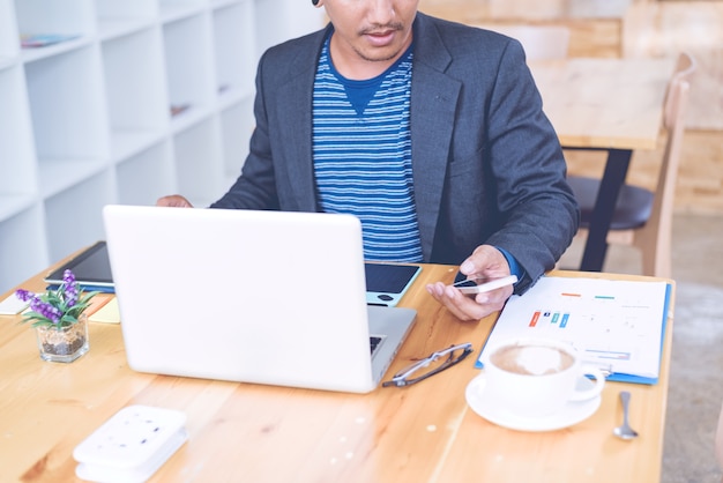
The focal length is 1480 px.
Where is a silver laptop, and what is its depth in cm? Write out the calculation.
Pixel: (248, 296)
Edge pixels: (110, 261), (405, 335)
Size in pixels = √((405 − 110)² + (335 − 261)²) = 304 px
Physical size ≈ 35.5 cm
Distance = focal length × physical size ÷ size in pixels = 1480 × 35.5 ÷ 304 = 172.8 cm
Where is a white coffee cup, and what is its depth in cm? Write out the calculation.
Pixel: (537, 377)
Edge pixels: (485, 373), (604, 380)
Size in pixels = √((604 − 485)² + (380 − 373)²) = 119 px
Physical size ≈ 13.3 cm
Distance = focal length × physical size ÷ size in pixels = 1480 × 13.3 ÷ 119 = 165.4 cm
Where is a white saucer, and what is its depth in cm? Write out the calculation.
Pixel: (528, 422)
Edge pixels: (467, 402), (591, 415)
Size in pixels = √((591 − 467)² + (415 − 402)²) = 125 px
Physical size ≈ 14.1 cm
Distance = focal length × physical size ÷ size in pixels = 1480 × 14.1 ÷ 125 = 166.9 cm
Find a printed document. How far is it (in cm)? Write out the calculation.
Pixel: (593, 322)
Edge pixels: (505, 309), (662, 332)
Size in pixels = √((662 − 505)² + (332 − 309)²) = 159 px
Physical size ≈ 20.3 cm
Distance = focal length × physical size ÷ size in pixels = 1480 × 20.3 ÷ 159 = 189.0 cm
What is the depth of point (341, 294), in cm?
167.5
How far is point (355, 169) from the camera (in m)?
2.338
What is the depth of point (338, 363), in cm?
172.3
